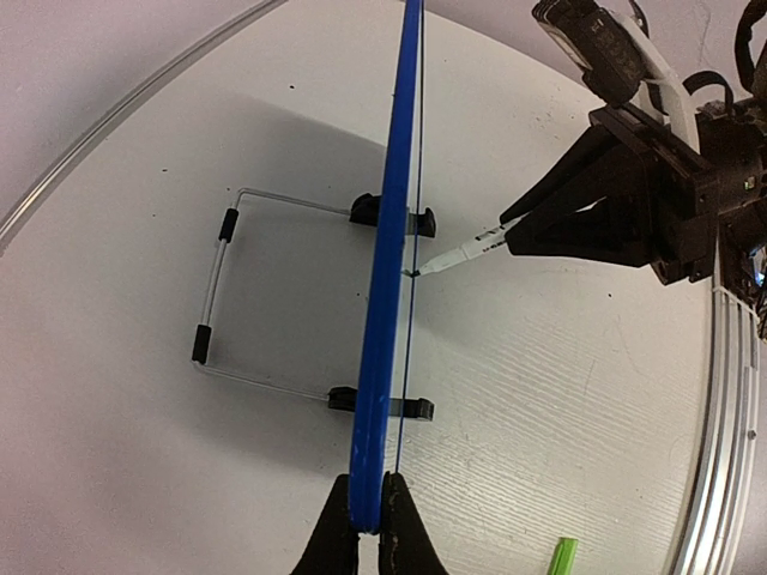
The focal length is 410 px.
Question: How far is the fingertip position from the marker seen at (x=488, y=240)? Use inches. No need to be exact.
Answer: roughly 6 inches

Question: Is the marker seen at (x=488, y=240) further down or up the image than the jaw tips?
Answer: up

